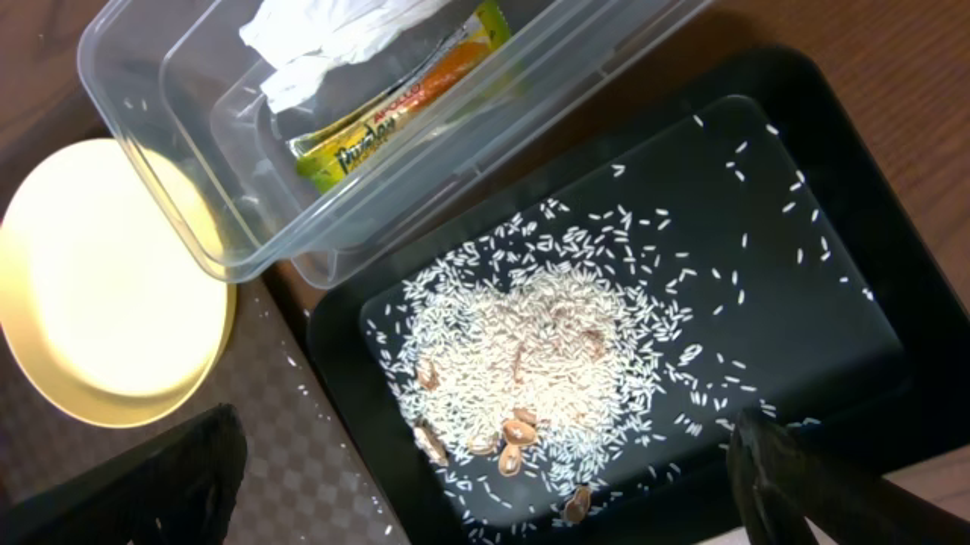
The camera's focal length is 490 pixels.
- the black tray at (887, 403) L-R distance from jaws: Right 19.3 centimetres
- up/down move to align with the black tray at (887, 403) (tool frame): Down 8.3 centimetres
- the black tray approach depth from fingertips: 11.4 centimetres
